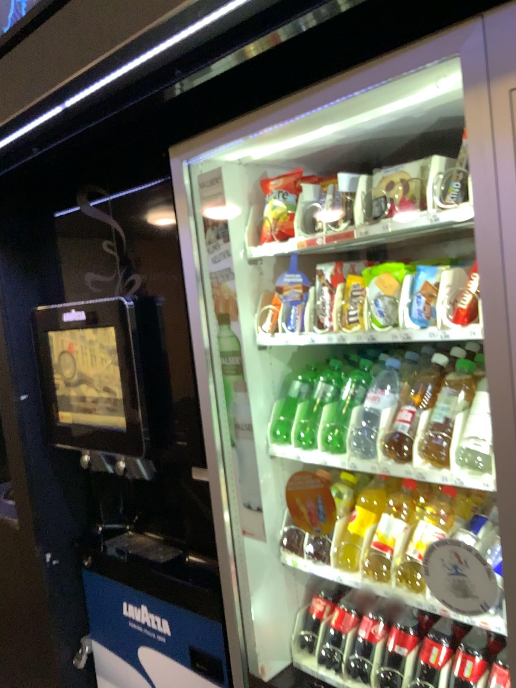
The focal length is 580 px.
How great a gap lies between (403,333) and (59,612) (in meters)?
1.46

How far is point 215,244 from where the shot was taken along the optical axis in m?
1.25

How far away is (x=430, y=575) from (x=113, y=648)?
1.19 m

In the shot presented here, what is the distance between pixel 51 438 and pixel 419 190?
129 centimetres

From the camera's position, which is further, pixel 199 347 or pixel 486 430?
pixel 199 347

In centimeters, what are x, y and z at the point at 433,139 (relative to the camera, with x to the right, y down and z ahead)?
(40, -45, 133)

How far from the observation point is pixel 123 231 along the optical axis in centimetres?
149

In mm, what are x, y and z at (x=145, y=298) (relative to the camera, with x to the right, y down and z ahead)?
(-281, -96, 1453)

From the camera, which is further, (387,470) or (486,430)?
(387,470)

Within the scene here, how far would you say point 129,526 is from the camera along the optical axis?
184 cm

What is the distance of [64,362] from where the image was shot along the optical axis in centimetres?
170

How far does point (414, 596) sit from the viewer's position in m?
1.18

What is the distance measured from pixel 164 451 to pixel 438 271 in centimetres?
81

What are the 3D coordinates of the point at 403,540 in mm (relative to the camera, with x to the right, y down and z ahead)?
(308, 429, 1217)

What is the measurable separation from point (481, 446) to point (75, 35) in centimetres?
100

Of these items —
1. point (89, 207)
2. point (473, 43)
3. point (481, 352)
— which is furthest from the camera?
point (89, 207)

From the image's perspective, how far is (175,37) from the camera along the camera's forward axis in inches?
33.6

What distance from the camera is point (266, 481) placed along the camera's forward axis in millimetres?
1415

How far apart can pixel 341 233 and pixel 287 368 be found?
0.41 metres

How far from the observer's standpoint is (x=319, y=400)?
1370 millimetres

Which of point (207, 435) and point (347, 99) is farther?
point (207, 435)

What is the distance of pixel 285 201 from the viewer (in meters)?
1.35

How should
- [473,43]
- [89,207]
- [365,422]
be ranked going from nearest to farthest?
[473,43] < [365,422] < [89,207]
